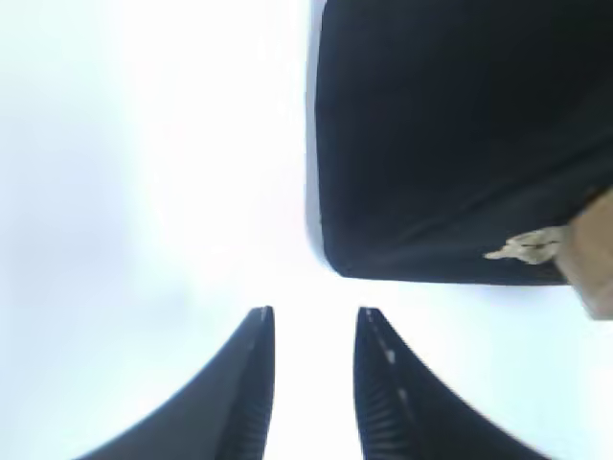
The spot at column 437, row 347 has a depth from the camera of 21.0 cm.
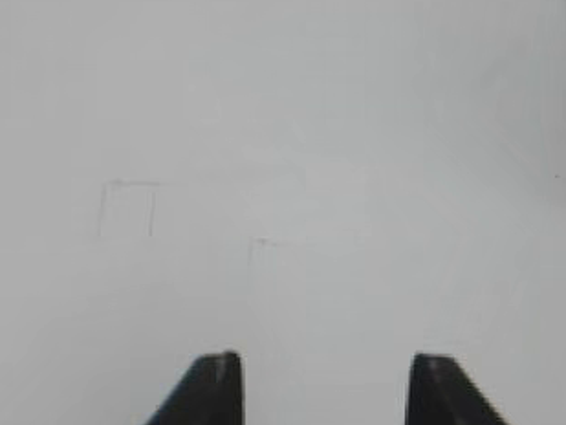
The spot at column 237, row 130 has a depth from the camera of 46.2 cm.
